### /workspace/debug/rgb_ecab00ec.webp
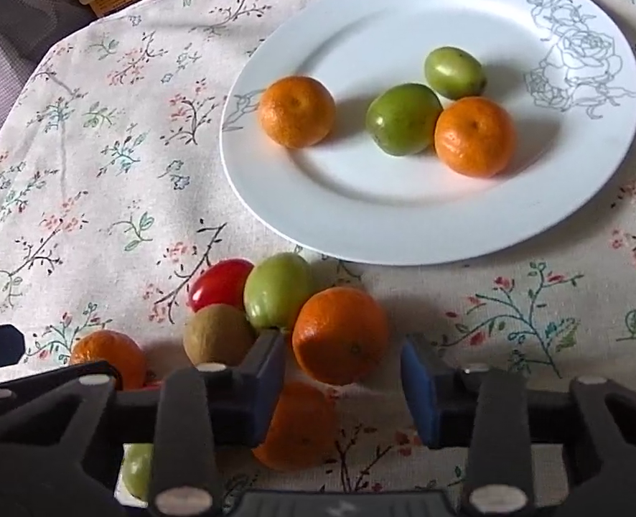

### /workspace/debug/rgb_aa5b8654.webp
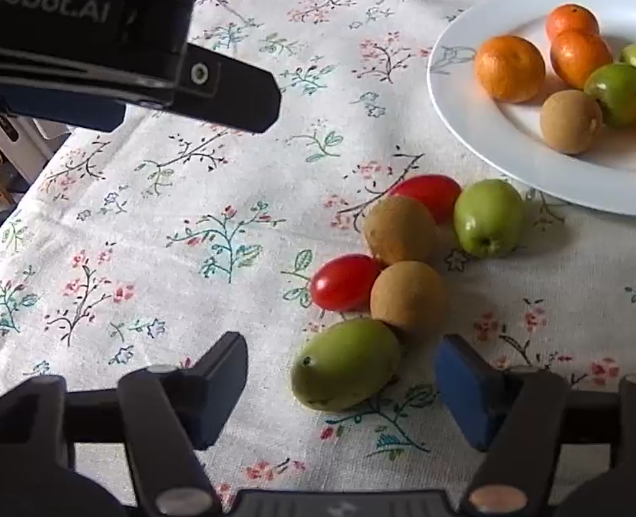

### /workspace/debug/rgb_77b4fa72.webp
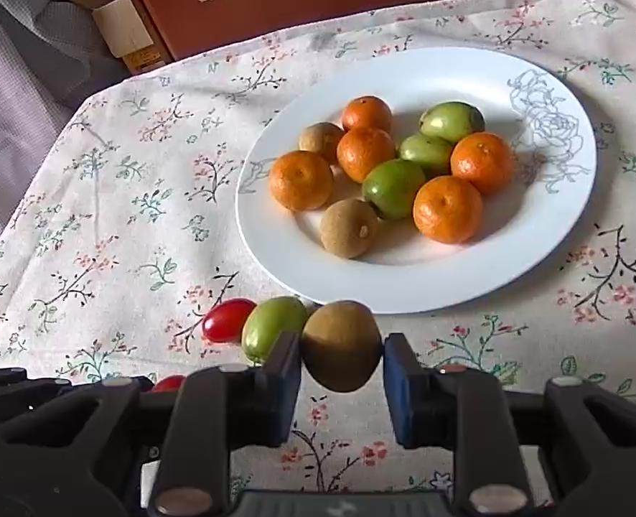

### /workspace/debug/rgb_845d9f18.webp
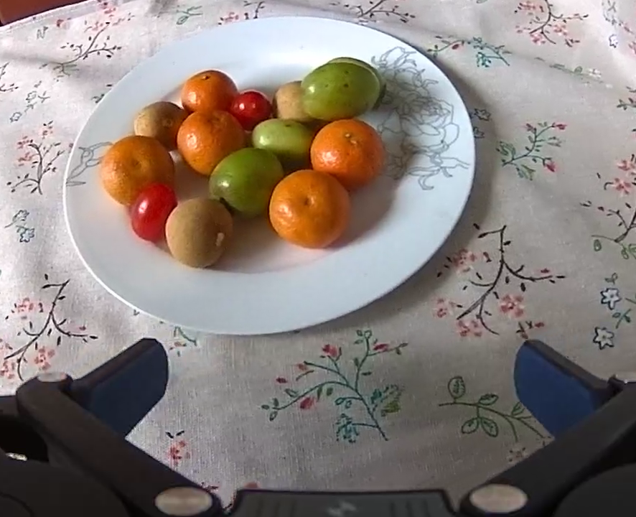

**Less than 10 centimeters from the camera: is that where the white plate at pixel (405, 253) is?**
No.

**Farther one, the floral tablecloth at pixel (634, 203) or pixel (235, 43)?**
pixel (235, 43)

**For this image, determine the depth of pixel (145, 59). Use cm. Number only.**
32.1

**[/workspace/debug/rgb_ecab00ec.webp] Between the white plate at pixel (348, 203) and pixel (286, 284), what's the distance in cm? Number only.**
4.9

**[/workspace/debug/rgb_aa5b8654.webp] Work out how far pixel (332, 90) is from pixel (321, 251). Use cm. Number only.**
11.8

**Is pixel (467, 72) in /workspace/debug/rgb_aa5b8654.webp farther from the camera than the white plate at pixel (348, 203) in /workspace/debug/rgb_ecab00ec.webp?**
Yes.

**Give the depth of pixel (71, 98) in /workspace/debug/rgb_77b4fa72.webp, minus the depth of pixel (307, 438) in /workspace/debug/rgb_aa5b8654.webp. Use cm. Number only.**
43.7

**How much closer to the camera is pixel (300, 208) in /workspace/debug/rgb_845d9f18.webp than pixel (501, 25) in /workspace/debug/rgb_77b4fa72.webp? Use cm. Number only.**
14.5

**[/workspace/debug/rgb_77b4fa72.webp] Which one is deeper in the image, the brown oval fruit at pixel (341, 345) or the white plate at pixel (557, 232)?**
white plate

